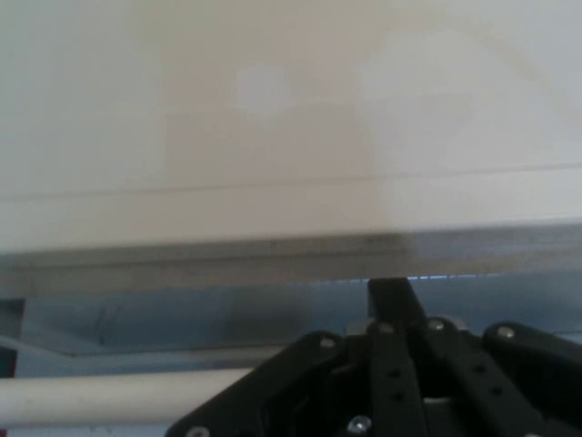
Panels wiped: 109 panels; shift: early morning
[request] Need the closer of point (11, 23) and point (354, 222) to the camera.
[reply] Point (354, 222), I think.
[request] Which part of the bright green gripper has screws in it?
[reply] The gripper is black, not green.
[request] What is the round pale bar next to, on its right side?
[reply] The round pale bar is next to the gripper.
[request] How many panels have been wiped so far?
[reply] So far, 109 panels have been wiped.
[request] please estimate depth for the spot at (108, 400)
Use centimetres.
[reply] About 17.2 centimetres.
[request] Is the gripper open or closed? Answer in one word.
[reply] Closed
